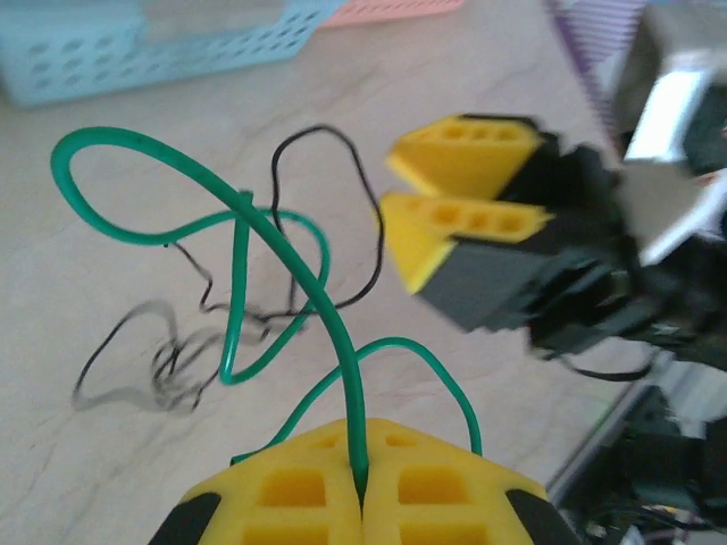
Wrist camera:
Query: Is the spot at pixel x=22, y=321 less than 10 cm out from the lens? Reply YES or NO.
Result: NO.
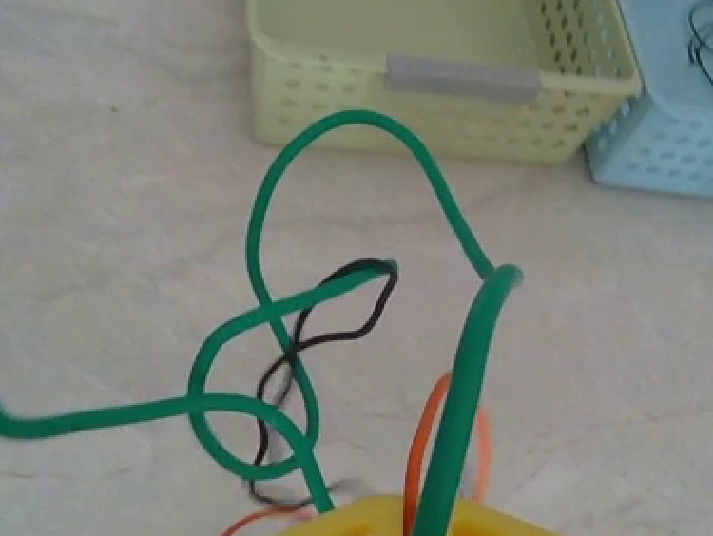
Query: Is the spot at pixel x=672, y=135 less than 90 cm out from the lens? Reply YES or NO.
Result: YES.
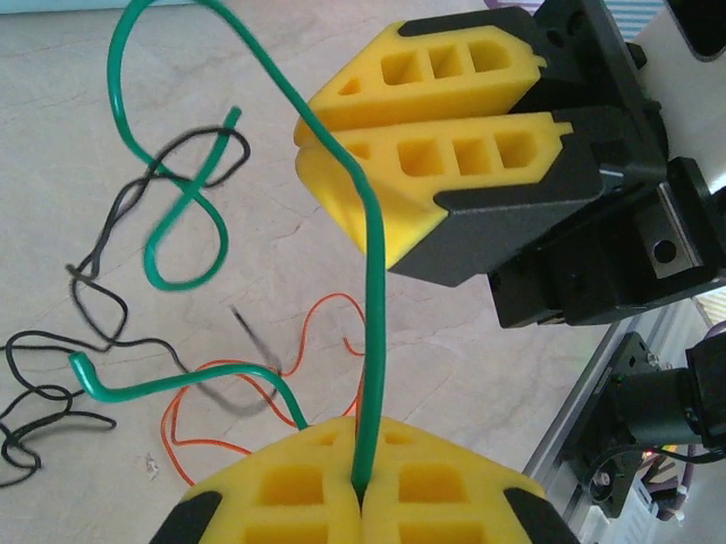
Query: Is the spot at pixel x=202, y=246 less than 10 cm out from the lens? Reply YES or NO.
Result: NO.
